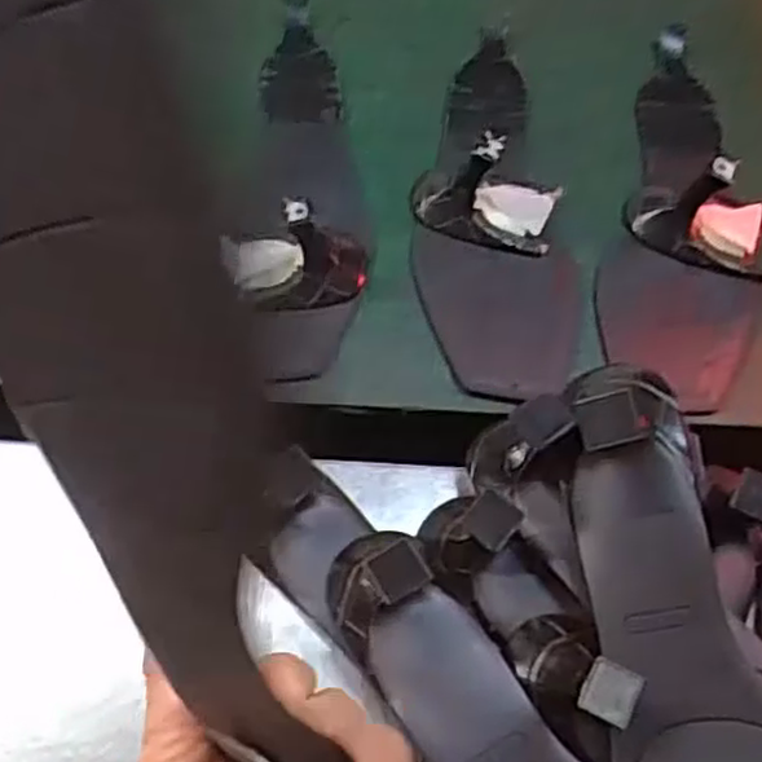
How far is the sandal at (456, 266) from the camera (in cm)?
48.9
